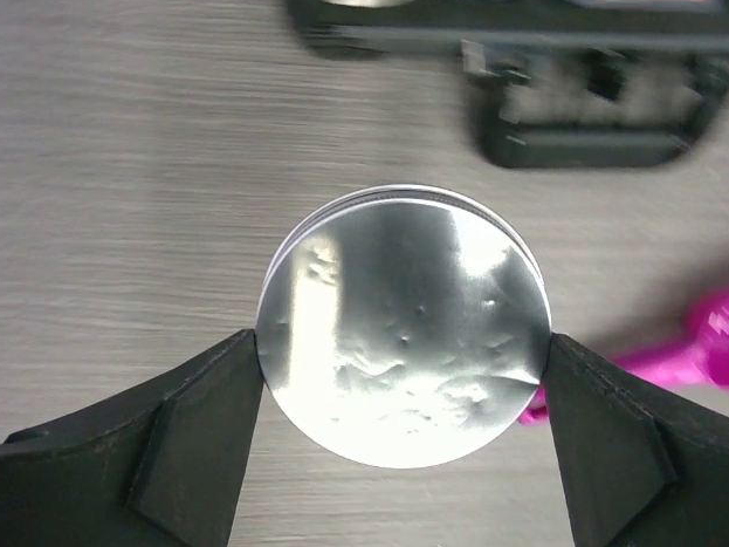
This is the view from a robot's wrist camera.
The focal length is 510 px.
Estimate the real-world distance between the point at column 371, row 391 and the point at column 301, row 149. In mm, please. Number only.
185
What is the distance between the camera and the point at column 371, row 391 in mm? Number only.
144
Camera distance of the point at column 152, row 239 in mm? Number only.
300
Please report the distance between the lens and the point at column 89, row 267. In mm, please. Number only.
302
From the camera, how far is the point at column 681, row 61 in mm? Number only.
246
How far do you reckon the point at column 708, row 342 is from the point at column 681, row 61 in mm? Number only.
156
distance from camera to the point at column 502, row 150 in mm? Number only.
272
